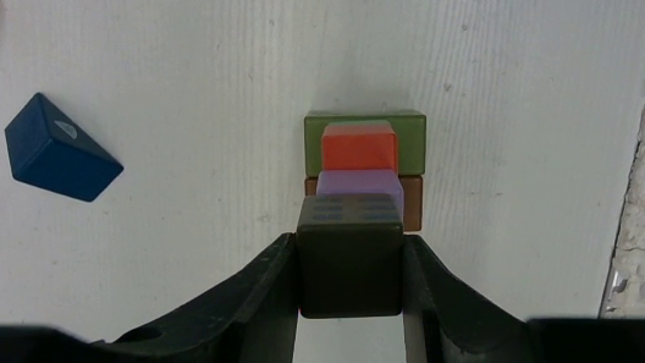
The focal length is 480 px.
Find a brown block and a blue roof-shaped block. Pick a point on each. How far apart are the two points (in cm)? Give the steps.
Brown block: at (413, 203), depth ~ 24.2 cm
Blue roof-shaped block: at (60, 149), depth ~ 23.0 cm
Offset across the image ~ 17.5 cm
Depth offset = 24.2 - 23.0 = 1.2 cm
Straight-line distance = sqrt(offset across the image**2 + depth offset**2) = sqrt(17.5**2 + 1.2**2) = 17.5 cm
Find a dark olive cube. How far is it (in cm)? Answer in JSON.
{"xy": [351, 262], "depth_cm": 14.0}
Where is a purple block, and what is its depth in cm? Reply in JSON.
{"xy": [359, 183], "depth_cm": 18.0}
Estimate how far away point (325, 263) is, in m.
0.140
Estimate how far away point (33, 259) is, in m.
0.269
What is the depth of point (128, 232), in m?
0.268
